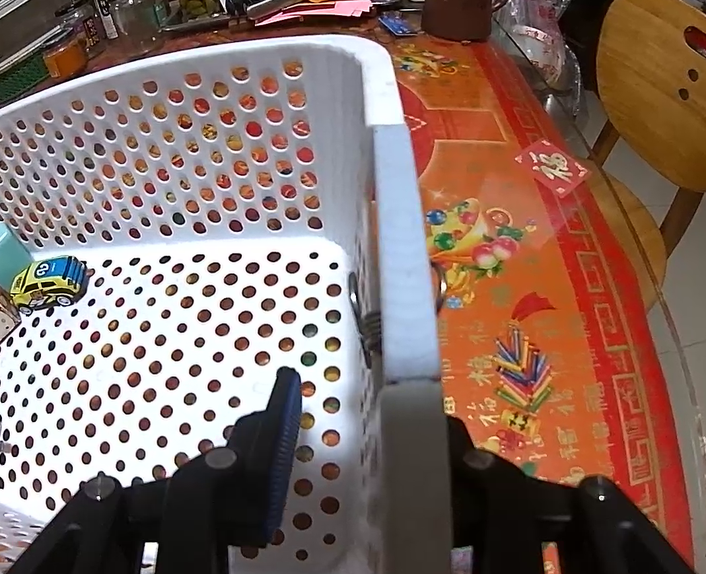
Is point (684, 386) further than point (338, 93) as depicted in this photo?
Yes

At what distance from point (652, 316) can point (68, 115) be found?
1.191 feet

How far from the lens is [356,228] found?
21.1 cm

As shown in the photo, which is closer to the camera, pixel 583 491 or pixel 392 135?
pixel 583 491

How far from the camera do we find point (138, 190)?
205mm

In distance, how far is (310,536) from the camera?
149 millimetres

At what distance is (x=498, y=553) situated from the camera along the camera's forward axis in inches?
2.06

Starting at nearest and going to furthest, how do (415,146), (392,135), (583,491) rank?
1. (583,491)
2. (392,135)
3. (415,146)

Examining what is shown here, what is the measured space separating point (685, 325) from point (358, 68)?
1349 millimetres

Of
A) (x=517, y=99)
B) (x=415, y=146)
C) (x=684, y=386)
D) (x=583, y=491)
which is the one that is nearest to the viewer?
(x=583, y=491)

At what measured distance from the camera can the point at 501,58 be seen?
383 mm

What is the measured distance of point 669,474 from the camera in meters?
0.156

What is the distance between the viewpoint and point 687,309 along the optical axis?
0.985 metres

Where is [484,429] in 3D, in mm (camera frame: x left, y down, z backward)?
(-64, 70, -182)

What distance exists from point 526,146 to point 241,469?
1.021 feet

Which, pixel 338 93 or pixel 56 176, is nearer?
pixel 338 93

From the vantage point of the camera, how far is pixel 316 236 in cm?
23.0

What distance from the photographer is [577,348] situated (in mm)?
201

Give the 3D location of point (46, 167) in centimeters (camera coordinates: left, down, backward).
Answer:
(18.5, -7.1, -18.5)

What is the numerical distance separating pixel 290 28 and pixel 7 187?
0.390 metres

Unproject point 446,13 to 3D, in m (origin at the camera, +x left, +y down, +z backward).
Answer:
(-0.109, -0.316, -0.383)

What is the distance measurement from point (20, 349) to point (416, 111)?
353 millimetres

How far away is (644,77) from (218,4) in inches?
30.10
